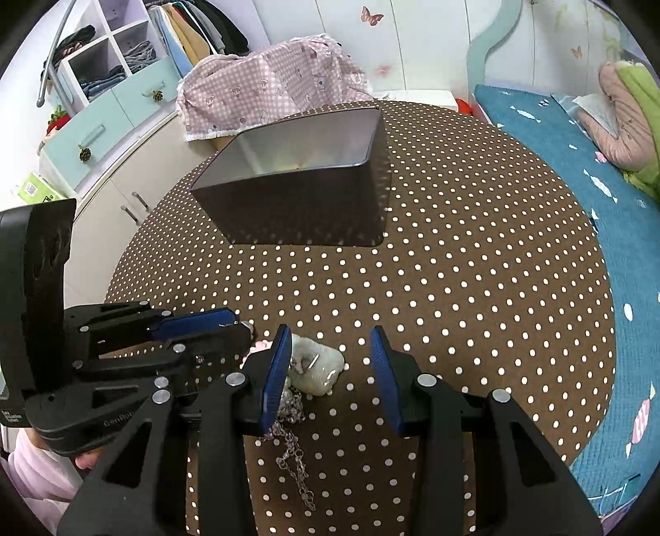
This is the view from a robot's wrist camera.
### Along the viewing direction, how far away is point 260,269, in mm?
196

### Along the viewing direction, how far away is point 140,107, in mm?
683

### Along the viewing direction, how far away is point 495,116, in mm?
749

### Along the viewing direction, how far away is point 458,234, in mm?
166

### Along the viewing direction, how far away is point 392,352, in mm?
95

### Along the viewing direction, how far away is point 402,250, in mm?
172

